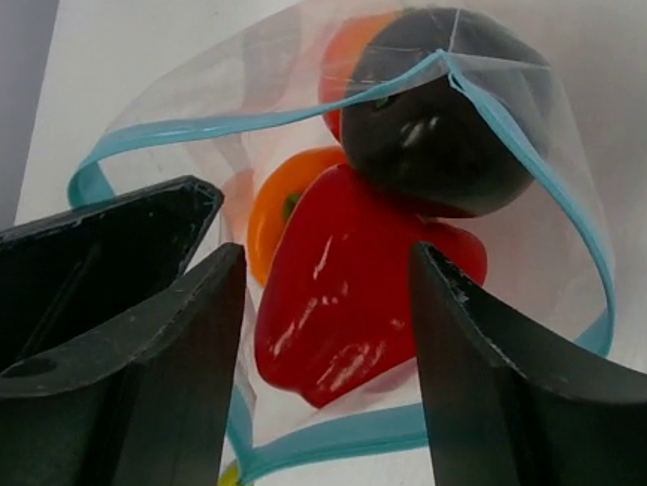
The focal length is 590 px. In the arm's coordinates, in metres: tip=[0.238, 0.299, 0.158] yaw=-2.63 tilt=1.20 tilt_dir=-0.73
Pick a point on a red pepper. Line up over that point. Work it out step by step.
Red pepper: pixel (356, 289)
Spot straight below the gripper: (540, 272)
Gap right in the image ≈ -0.023 m
Gap up in the image ≈ -0.008 m
Image right, in the arm's axes = (cos(yaw), sin(yaw)) = (cos(-2.63), sin(-2.63)) = (-0.872, -0.490)
Image up, in the arm's axes = (-sin(yaw), cos(yaw)) = (0.490, -0.872)
Move = gap right × image right + gap up × image up = -0.023 × (-0.872, -0.490) + (-0.008) × (0.490, -0.872) = (0.016, 0.018) m
Goal = tip + move = (0.238, 0.299) + (0.016, 0.018) = (0.254, 0.317) m
Distance to move = √(0.016² + 0.018²) = 0.024 m
Lined up already (within 0.02 m)? 0.024 ≥ 0.02, so no
